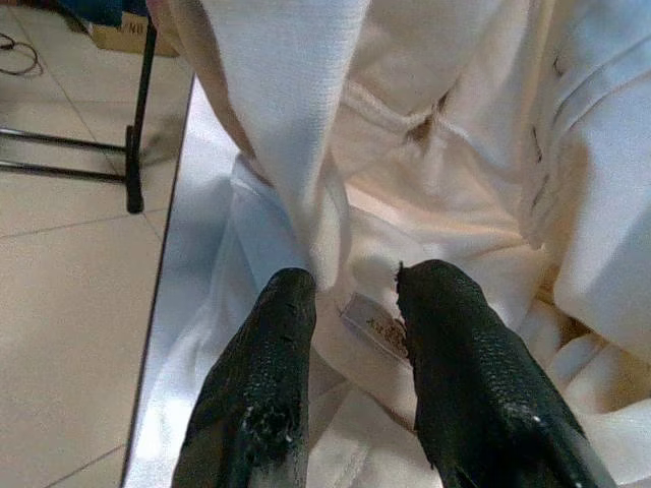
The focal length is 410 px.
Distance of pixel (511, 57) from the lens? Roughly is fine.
That's 11 cm.
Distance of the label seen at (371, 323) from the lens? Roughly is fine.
That's 12 cm.
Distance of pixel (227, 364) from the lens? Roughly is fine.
That's 7 cm.
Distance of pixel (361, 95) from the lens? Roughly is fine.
That's 12 cm.
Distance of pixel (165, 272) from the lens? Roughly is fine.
That's 17 cm.
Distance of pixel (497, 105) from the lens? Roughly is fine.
That's 12 cm.
